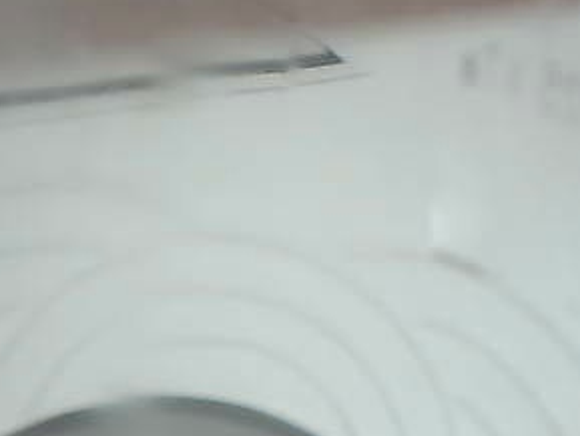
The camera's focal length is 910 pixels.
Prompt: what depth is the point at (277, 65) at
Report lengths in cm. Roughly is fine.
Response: 49 cm

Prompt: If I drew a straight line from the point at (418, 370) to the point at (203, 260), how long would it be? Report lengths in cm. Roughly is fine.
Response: 9 cm

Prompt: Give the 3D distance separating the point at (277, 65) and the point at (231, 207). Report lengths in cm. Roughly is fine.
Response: 15 cm

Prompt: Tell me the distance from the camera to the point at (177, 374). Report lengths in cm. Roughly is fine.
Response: 29 cm

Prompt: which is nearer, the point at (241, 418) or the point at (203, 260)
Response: the point at (241, 418)

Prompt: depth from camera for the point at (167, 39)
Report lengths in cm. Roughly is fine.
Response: 49 cm

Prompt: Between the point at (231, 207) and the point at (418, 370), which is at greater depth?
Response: the point at (231, 207)

